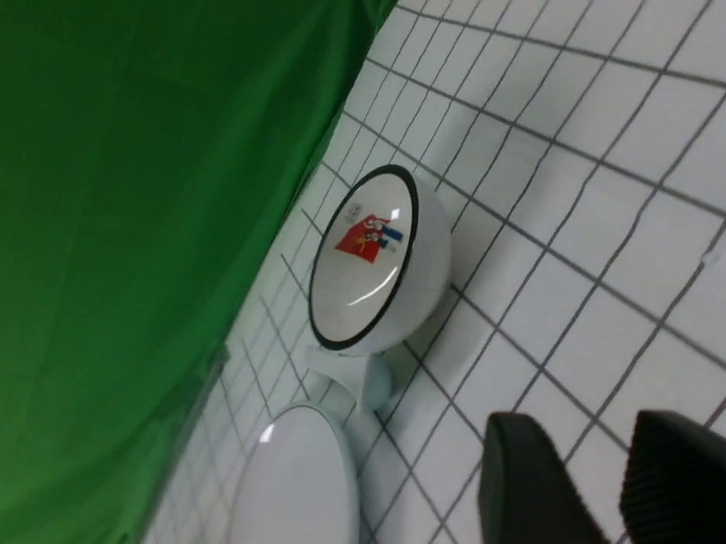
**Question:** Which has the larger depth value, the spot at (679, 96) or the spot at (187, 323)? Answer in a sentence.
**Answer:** As for the spot at (679, 96) and the spot at (187, 323), the farther away is the spot at (187, 323).

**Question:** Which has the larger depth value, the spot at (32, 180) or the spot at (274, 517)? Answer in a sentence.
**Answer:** As for the spot at (32, 180) and the spot at (274, 517), the farther away is the spot at (32, 180).

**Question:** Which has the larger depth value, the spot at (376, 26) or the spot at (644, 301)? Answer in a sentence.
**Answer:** As for the spot at (376, 26) and the spot at (644, 301), the farther away is the spot at (376, 26).

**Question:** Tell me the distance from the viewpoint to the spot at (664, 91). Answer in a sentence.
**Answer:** Relative to the camera, the spot at (664, 91) sits at a depth of 32.3 cm.

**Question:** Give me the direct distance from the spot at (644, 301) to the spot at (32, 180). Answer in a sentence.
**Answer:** The actual distance between the spot at (644, 301) and the spot at (32, 180) is close to 51.1 cm.

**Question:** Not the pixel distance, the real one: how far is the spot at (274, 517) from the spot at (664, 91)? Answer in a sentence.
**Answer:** The distance separating the spot at (274, 517) and the spot at (664, 91) is roughly 37.1 cm.

